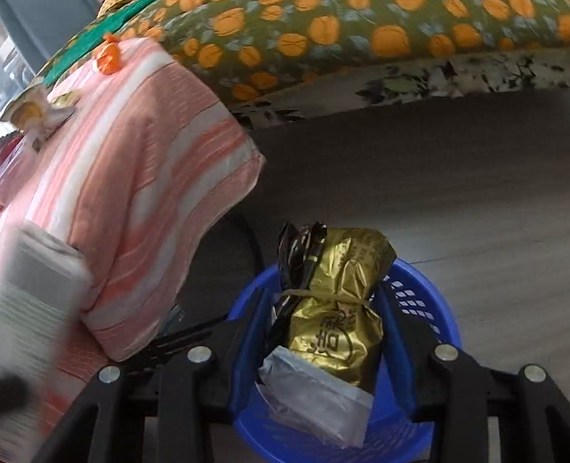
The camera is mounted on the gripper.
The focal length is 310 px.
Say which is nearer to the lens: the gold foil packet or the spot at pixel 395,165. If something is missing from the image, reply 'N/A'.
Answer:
the gold foil packet
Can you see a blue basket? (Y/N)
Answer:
Y
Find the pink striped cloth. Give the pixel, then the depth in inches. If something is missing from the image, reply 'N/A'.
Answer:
130,172, 9 inches
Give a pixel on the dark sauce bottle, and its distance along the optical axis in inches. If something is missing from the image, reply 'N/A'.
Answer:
N/A
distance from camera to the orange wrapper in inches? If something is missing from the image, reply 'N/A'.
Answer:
11 inches
